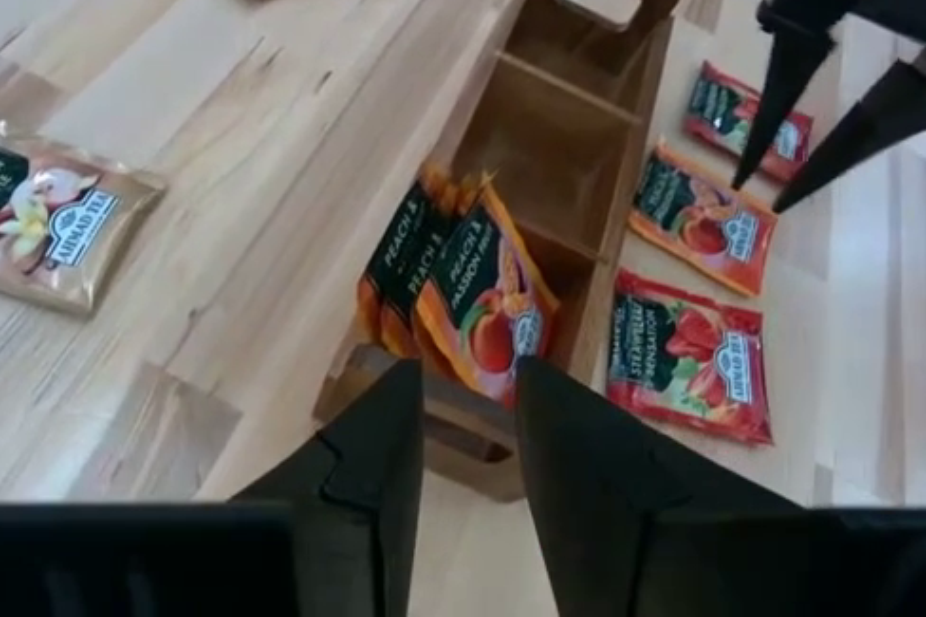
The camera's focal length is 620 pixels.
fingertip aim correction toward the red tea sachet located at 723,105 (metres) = right: 0.167; up: 0.030
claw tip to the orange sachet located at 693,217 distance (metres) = 0.243
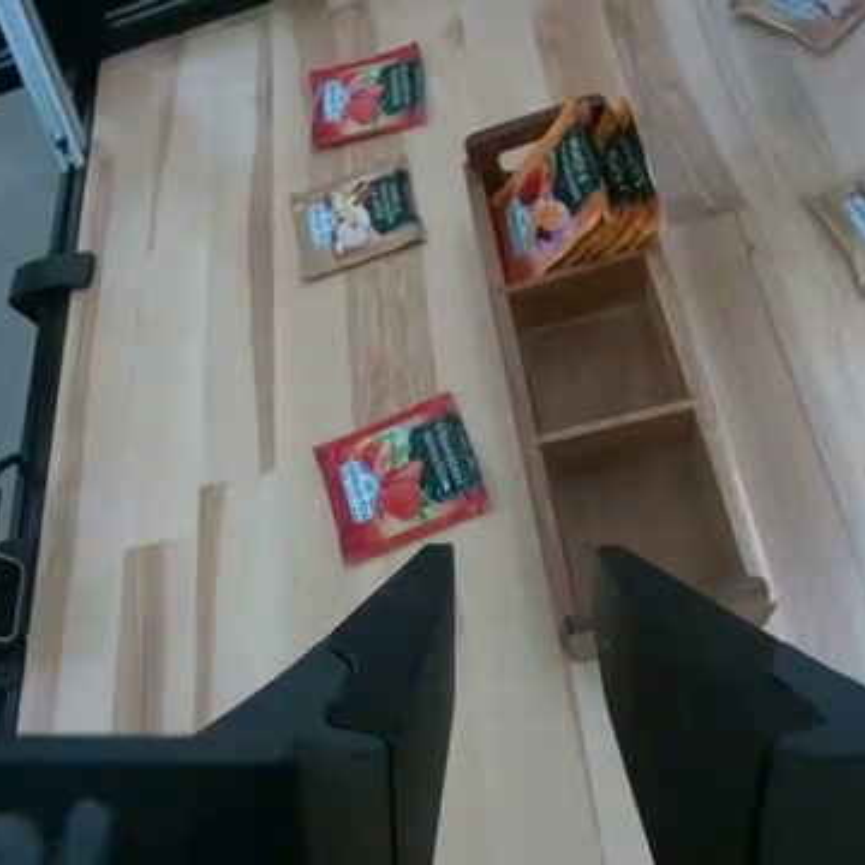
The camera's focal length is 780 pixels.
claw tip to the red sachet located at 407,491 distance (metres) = 0.266
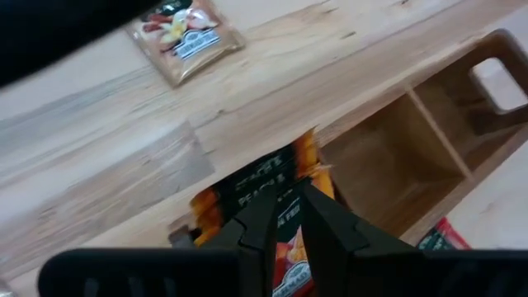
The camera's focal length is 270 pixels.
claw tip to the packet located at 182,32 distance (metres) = 0.147
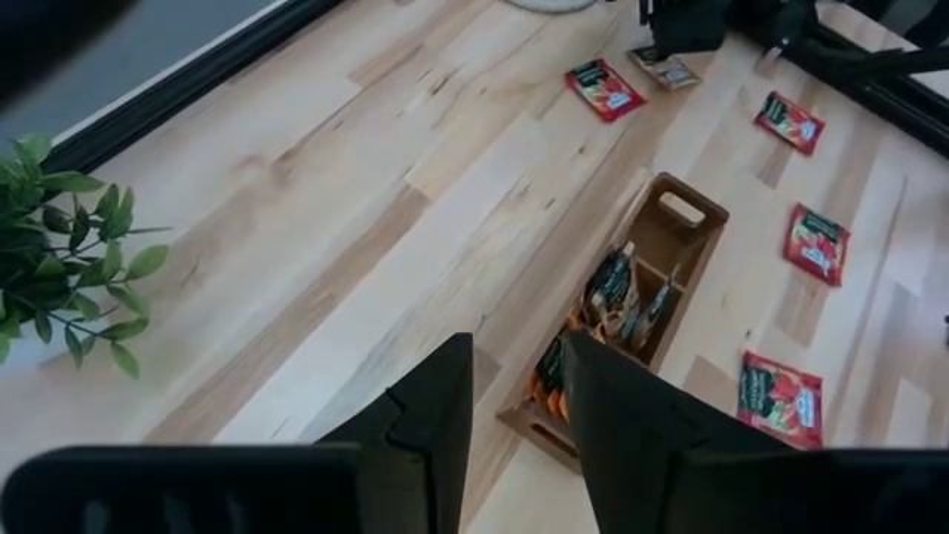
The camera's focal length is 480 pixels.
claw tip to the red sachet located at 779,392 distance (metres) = 0.401
